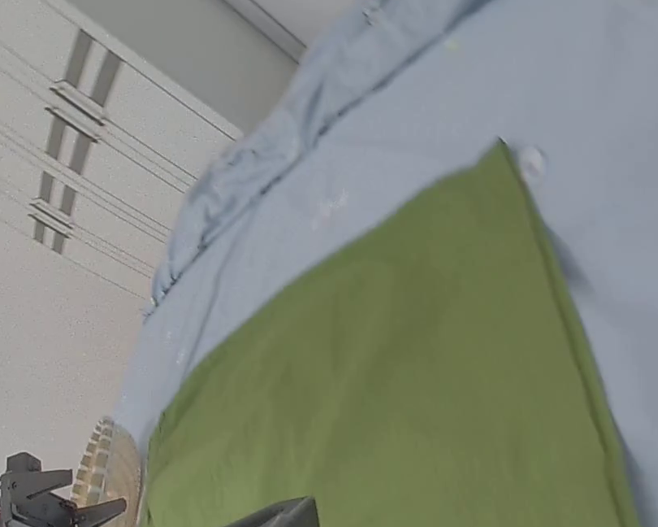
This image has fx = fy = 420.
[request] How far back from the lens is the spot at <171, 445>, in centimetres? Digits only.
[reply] 45.2
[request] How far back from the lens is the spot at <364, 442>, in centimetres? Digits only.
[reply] 19.9
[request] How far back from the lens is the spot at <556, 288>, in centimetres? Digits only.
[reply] 14.9
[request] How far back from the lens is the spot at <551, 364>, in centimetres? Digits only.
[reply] 13.4
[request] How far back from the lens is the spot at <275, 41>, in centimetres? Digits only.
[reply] 166.4
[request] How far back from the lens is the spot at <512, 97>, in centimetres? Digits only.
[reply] 26.2
